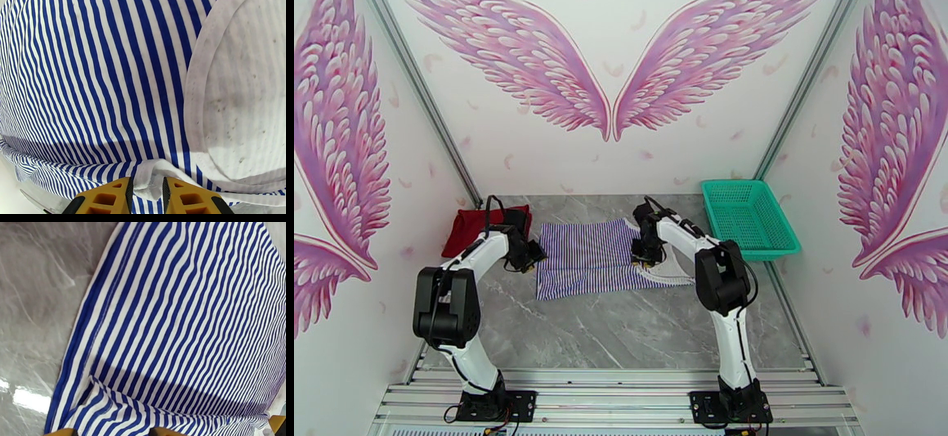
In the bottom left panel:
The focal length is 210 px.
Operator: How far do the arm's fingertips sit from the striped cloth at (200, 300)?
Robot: The separation between the fingertips and the striped cloth at (200, 300) measures 12.7cm.
